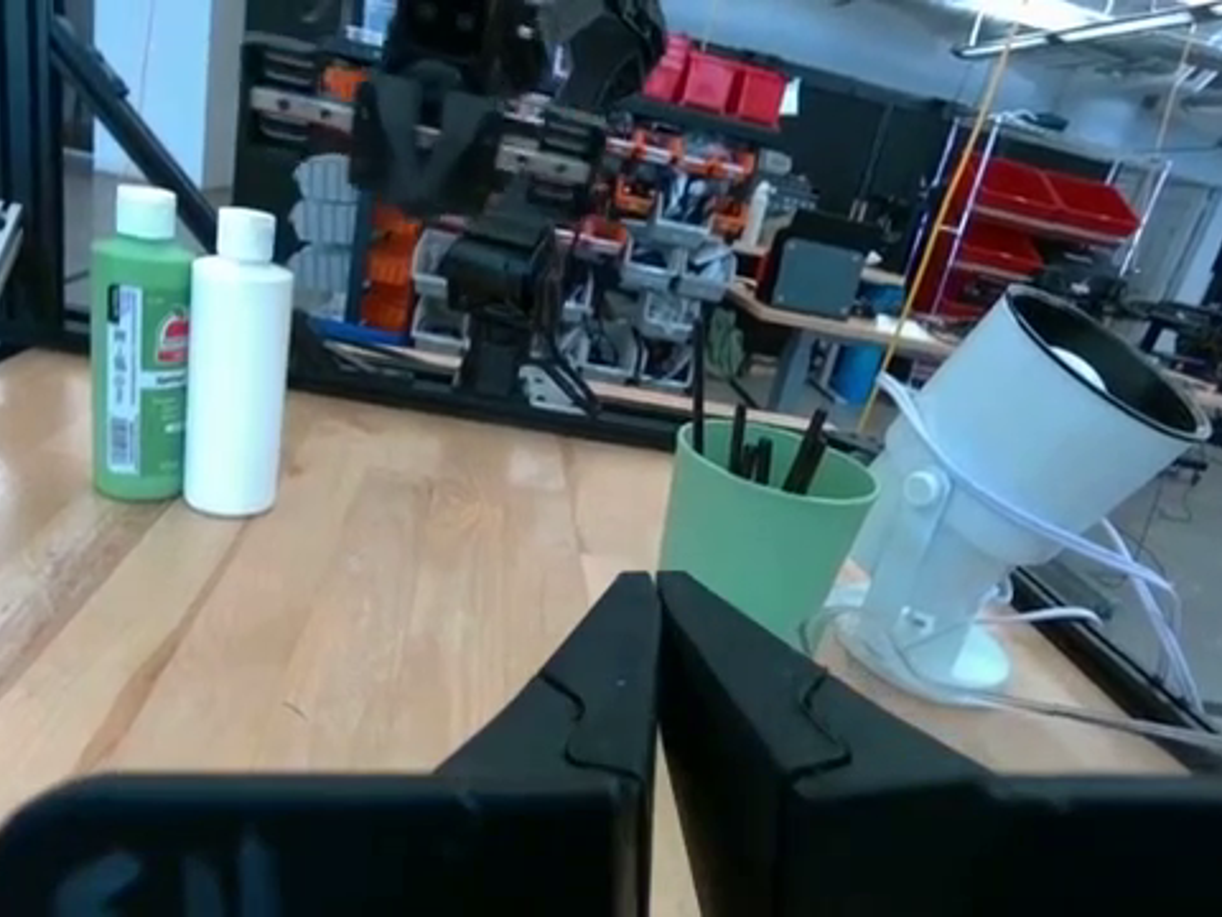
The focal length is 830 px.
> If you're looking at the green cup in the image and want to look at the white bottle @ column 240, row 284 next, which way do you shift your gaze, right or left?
Left
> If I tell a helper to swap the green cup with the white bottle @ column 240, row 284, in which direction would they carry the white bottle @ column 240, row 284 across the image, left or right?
Right
